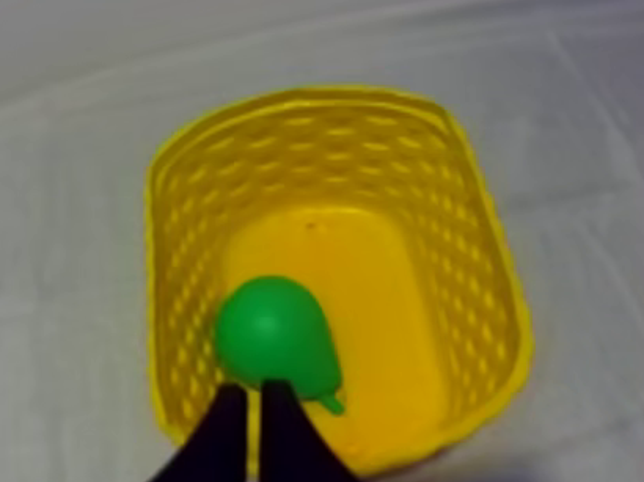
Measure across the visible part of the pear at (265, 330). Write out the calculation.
Real size: about 7.1 cm
Edge pixels: (216, 315), (337, 354)
Apparent size = sqrt((337 - 216)^2 + (354 - 315)^2) = 127 px
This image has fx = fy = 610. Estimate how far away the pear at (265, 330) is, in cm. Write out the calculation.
Distance from the camera = focal length * real size / apparent size = 610 * 7.1 / 127 = 34.1 cm
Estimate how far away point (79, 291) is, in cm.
41.2
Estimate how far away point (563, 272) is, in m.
0.391
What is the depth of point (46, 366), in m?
0.386
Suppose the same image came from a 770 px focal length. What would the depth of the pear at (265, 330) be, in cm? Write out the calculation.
Distance from the camera = focal length * real size / apparent size = 770 * 7.1 / 127 = 43.0 cm
